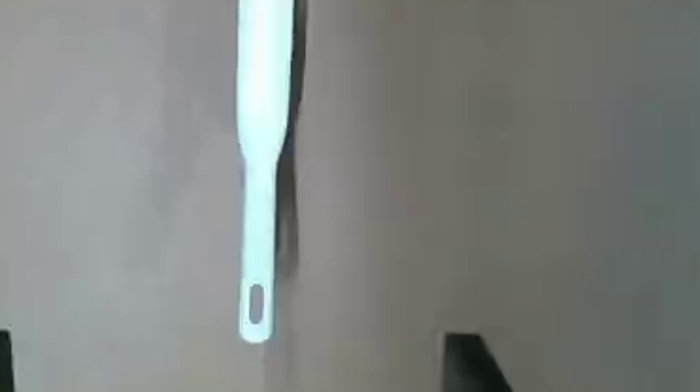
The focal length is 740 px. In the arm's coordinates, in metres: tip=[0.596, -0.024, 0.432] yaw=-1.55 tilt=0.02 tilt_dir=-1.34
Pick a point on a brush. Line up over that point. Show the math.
Brush: at (263, 140)
Going straight down, the gripper lands at: (258, 113)
Offset right in the picture ≈ 0.004 m
Offset up in the picture ≈ -0.020 m
Picture right, in the arm's axes = (cos(yaw), sin(yaw)) = (cos(-1.55), sin(-1.55)) = (0.021, -1.000)
Picture up, in the arm's axes = (-sin(yaw), cos(yaw)) = (1.000, 0.021)
Move = offset right × picture right + offset up × picture up = 0.004 × (0.021, -1.000) + (-0.020) × (1.000, 0.021) = (-0.020, -0.004) m
Target = tip + move = (0.596, -0.024) + (-0.020, -0.004) = (0.576, -0.028) m
Distance to move = √((-0.020)² + (-0.004)²) = 0.02040 m
Already lined up (within 0.02 m)? 0.02040 ≥ 0.02, so no
